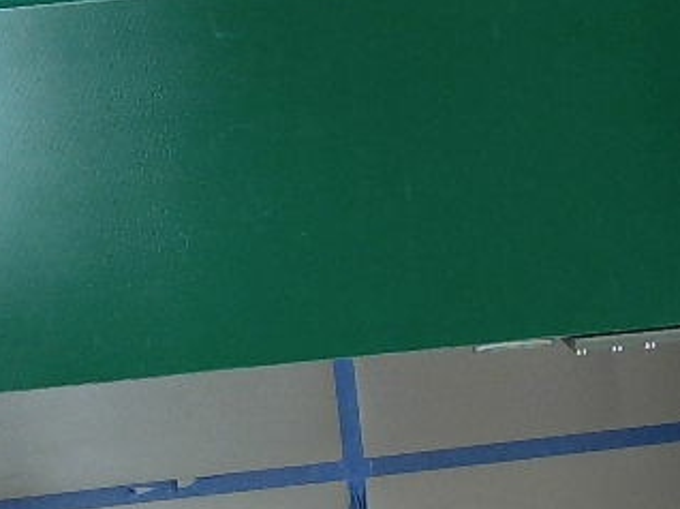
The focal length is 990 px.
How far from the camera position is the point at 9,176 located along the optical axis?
393 millimetres

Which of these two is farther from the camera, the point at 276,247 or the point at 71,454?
the point at 71,454

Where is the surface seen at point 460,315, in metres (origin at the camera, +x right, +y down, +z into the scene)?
(0.048, 0.025, 0.398)

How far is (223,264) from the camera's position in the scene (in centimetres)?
39.6

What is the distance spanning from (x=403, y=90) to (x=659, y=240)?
0.386 feet

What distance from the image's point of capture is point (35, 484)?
19.13 inches

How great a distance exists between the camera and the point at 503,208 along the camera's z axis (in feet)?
1.290

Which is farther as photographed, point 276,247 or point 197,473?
point 197,473

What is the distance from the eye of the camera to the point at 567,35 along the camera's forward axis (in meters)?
0.385

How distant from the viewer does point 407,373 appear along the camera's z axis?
478 mm

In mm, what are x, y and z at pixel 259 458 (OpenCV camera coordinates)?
(-39, 100, 484)

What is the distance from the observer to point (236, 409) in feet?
1.575

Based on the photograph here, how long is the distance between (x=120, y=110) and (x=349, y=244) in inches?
4.03

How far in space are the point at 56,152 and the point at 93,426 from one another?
0.153 metres

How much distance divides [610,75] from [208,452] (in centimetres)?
25.5

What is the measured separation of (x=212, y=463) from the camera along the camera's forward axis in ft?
1.588

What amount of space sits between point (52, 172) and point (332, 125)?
11.1 centimetres

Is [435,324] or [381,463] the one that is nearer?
[435,324]

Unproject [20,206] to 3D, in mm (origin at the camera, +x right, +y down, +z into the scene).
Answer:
(-125, -19, 394)

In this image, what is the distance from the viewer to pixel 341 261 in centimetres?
39.6

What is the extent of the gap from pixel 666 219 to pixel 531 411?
13.1 centimetres
